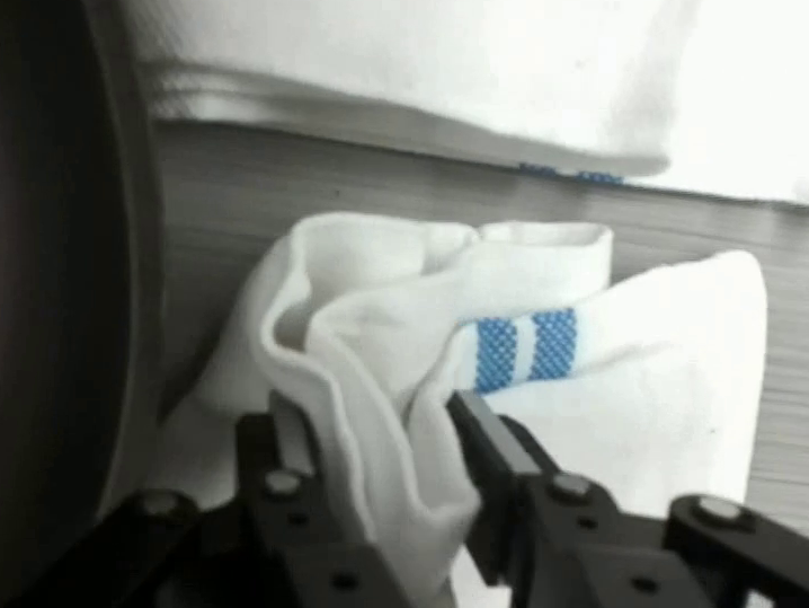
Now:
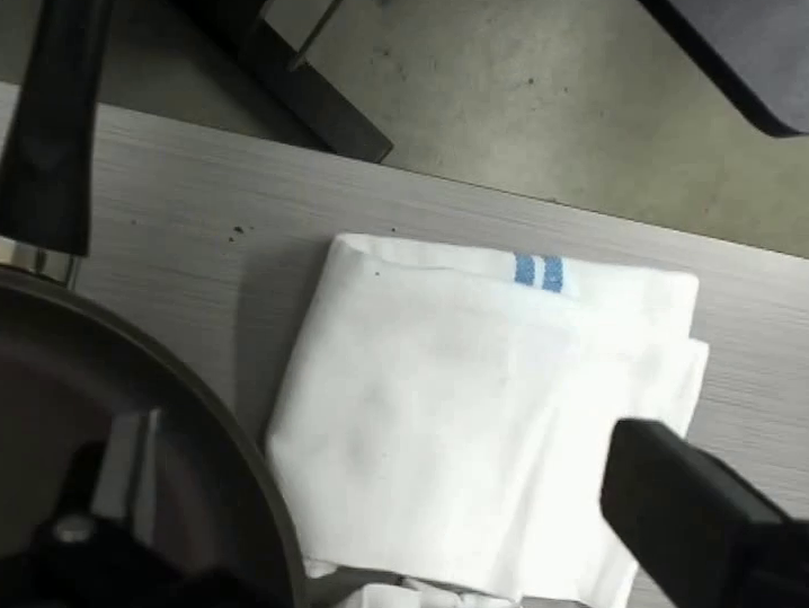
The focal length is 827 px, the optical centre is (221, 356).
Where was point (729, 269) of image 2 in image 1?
out of view
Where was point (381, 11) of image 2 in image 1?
out of view
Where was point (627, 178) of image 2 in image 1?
out of view
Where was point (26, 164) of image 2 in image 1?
out of view
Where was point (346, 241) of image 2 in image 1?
out of view
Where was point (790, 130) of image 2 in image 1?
out of view
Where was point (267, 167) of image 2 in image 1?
out of view
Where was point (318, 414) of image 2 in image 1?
out of view
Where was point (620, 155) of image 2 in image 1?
out of view
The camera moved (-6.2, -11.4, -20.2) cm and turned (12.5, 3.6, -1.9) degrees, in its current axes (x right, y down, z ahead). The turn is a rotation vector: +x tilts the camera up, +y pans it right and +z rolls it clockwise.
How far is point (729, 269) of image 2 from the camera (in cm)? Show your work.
In image 1: out of view, so can't triangulate
Depth ~ 40.7 cm
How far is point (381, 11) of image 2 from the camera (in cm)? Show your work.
In image 1: out of view, so can't triangulate
Depth ~ 121.5 cm
